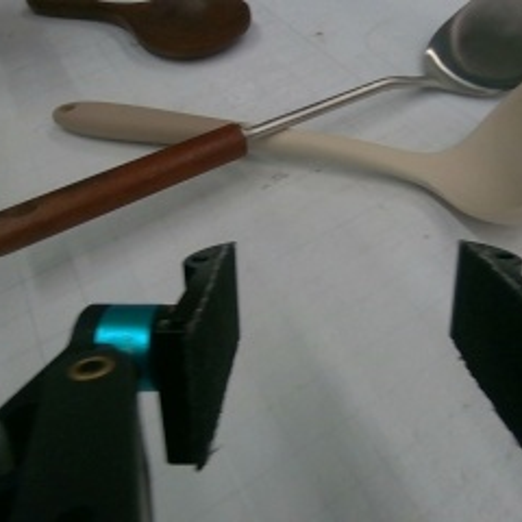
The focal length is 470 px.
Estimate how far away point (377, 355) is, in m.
0.187
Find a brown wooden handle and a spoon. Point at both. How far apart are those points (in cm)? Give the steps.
Brown wooden handle: pixel (53, 212), depth ≈ 20.3 cm
Spoon: pixel (516, 170), depth ≈ 20.8 cm
Offset in the image plane ≈ 20.3 cm
Depth offset = 20.8 − 20.3 = 0.5 cm
Total distance = √(offset in the image plane² + depth offset²) = √(20.3² + 0.5²) = 20.3 cm
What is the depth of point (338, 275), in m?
0.211
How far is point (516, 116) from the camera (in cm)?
22.3
